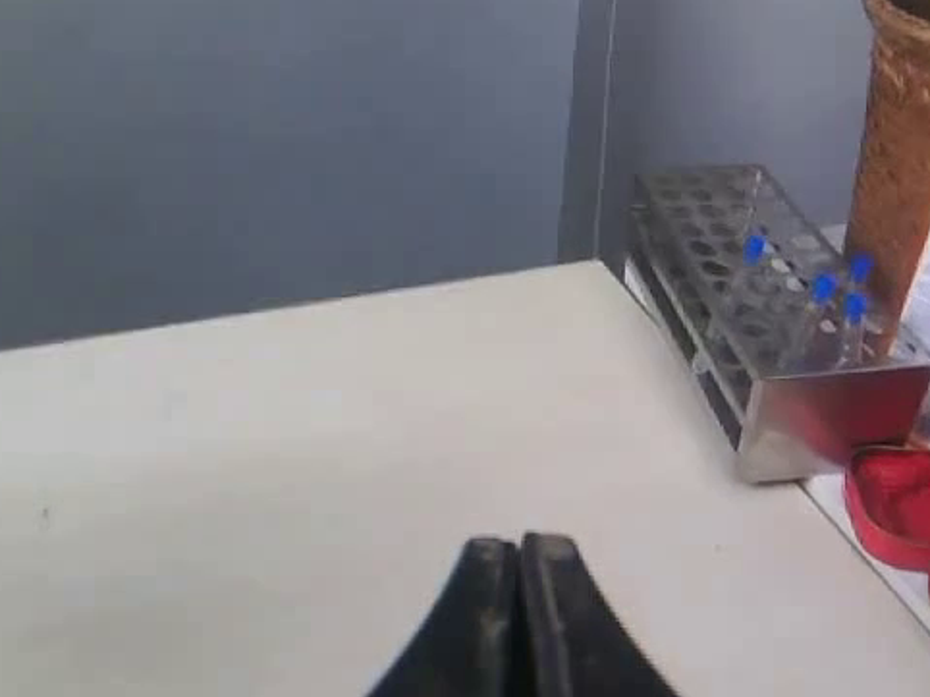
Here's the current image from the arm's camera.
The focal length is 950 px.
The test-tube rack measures 4.9 in across.
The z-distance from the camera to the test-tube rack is 22.5 in.
